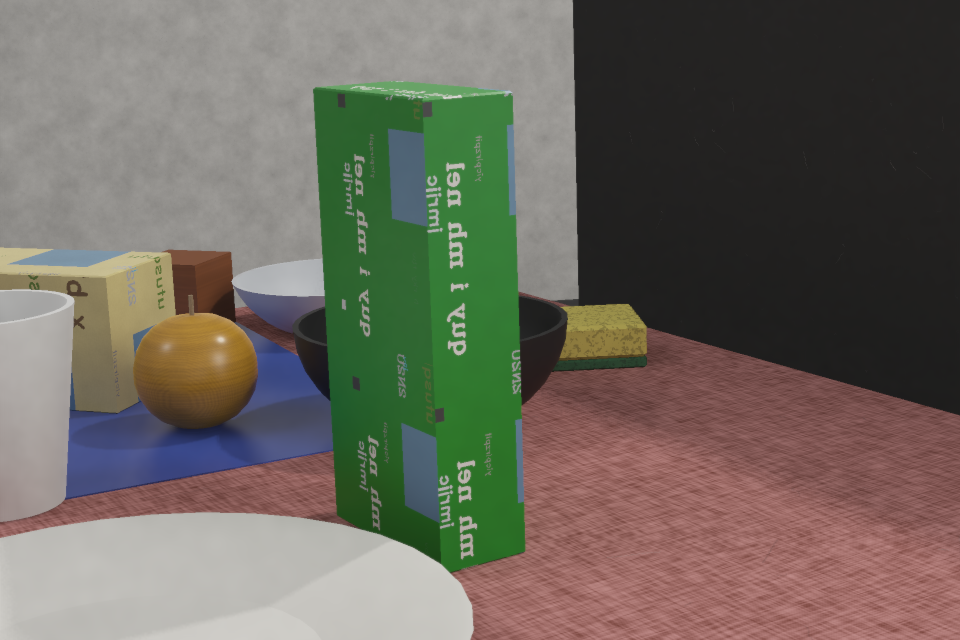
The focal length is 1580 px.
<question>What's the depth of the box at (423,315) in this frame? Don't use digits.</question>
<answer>fifty-eight centimetres</answer>
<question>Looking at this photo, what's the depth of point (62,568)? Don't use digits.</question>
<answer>fifty-nine centimetres</answer>
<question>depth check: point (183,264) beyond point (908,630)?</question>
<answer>yes</answer>
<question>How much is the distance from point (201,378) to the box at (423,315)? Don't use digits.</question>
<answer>twenty-two centimetres</answer>
